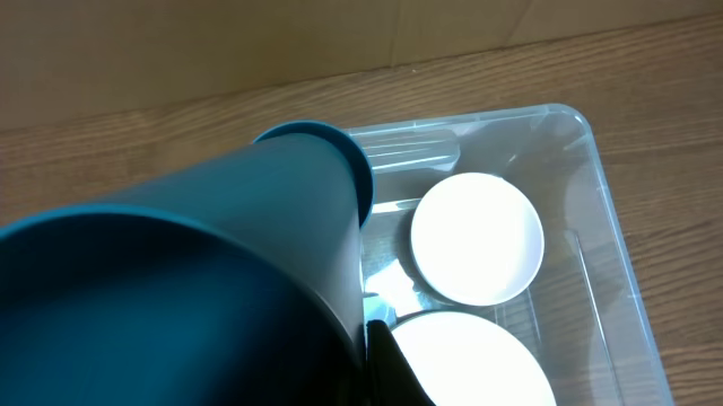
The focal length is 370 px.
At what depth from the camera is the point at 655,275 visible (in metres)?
0.395

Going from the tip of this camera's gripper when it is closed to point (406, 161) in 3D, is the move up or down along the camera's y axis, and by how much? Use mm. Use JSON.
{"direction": "up", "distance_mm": 71}

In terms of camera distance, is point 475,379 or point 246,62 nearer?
point 475,379

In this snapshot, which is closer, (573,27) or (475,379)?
(475,379)

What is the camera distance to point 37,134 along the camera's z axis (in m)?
0.424

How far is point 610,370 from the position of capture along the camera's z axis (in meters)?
0.288

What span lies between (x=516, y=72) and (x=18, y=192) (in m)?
0.597

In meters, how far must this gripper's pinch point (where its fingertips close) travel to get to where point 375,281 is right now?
0.295

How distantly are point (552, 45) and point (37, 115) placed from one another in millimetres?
614

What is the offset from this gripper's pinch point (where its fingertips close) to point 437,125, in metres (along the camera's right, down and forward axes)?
(0.058, -0.095, 0.188)

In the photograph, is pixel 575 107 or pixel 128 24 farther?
pixel 575 107

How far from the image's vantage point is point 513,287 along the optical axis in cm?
32.2

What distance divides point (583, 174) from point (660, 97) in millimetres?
270

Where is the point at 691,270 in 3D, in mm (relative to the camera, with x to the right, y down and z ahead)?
(359, 72, 397)

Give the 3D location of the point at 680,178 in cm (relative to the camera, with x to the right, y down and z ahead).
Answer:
(36.8, -3.0, 42.1)

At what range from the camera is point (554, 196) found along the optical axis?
12.95 inches

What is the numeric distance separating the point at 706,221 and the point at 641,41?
0.236 meters

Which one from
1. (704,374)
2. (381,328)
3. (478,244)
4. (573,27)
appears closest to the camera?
(381,328)

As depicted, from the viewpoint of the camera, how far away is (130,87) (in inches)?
15.37

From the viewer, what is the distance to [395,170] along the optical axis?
331 mm

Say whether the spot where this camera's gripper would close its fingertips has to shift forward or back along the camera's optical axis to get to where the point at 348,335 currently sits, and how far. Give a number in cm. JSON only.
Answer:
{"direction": "back", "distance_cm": 2.6}

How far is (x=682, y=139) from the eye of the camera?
0.432 m

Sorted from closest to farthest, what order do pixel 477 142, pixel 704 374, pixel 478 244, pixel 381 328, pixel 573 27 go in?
pixel 381 328, pixel 477 142, pixel 478 244, pixel 704 374, pixel 573 27

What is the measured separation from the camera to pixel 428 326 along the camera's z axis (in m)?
0.344

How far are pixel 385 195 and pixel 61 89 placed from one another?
1.155ft

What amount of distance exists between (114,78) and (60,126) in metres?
0.120

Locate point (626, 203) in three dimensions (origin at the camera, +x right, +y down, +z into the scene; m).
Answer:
(0.299, -0.001, 0.413)
